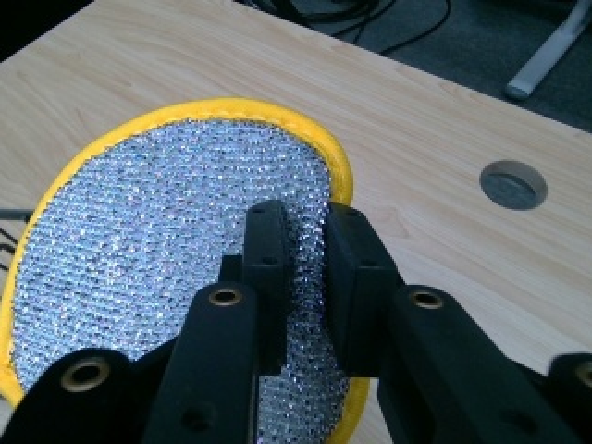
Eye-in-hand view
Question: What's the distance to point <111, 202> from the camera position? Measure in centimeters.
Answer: Approx. 13 centimeters

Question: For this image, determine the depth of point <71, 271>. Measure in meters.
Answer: Approx. 0.12 meters

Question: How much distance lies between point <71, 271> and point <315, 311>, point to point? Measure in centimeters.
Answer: Approx. 8 centimeters

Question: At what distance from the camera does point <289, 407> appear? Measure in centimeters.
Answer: Approx. 9 centimeters

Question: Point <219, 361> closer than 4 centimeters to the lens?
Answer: No

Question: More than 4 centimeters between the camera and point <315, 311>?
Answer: Yes

